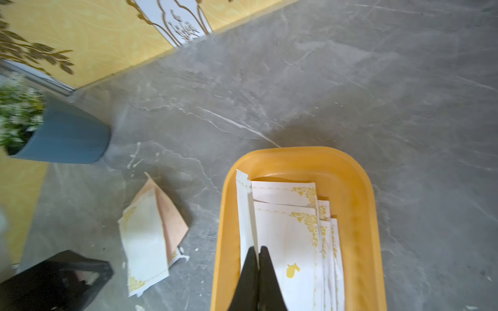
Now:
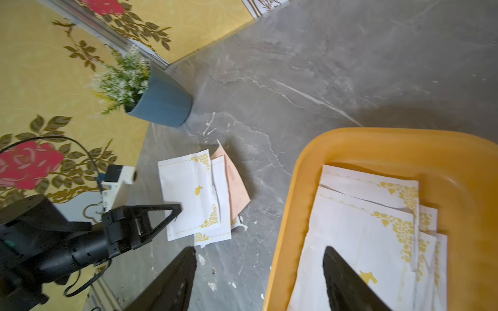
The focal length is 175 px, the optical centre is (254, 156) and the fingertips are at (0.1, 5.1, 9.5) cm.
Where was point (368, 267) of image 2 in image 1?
[293, 260]
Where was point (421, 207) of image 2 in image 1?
[319, 201]
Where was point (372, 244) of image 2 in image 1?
[293, 239]
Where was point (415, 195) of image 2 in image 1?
[314, 193]
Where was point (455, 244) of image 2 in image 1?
[341, 223]
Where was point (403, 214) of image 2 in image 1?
[309, 209]
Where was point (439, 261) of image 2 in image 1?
[335, 239]
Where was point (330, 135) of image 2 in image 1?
[248, 157]
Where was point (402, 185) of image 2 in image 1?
[306, 187]
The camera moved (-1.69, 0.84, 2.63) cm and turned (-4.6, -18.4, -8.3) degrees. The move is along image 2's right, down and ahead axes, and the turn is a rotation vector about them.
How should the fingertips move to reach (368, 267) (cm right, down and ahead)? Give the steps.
In image 1: (293, 260)
Lens distortion: small
Corrected for the turn = (293, 260) rotated by (4.6, 18.4, 8.3) degrees = (338, 261)
Shift in x = 338 - 368 = -30 px
Pixels from centre = 338 - 254 = 84 px
Depth = (focal length * move right - pixels from centre * move ahead) / shift = (175 * (-1.69) - 84 * 2.63) / (-30) = (-295.75 - 220.92) / (-30) = -516.67 / (-30) = 17.2 cm
Right of the camera: about 11.2 cm
Down from the camera: about 10.2 cm
From the fingertips = (right, down, depth) - fingertips = (11.2, 10.2, 17.2) - (0.1, 5.1, 9.5) = (11.1, 5.1, 7.7) cm
Would closing now pinch that exact spot? no
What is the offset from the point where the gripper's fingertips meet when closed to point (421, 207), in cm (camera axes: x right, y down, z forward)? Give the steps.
In image 1: (319, 201)
Lens distortion: small
Corrected for the turn = (319, 201) rotated by (4.6, 18.4, 8.3) degrees = (384, 208)
Shift in x = 384 - 421 = -37 px
Pixels from centre = 384 - 254 = 130 px
Depth = (focal length * move right - pixels from centre * move ahead) / shift = (175 * (-1.69) - 130 * 2.63) / (-37) = (-295.75 - 341.9) / (-37) = -637.65 / (-37) = 17.2 cm
Right of the camera: about 16.4 cm
Down from the camera: about 4.6 cm
From the fingertips = (right, down, depth) - fingertips = (16.4, 4.6, 17.2) - (0.1, 5.1, 9.5) = (16.3, -0.5, 7.7) cm
Would closing now pinch that exact spot? no
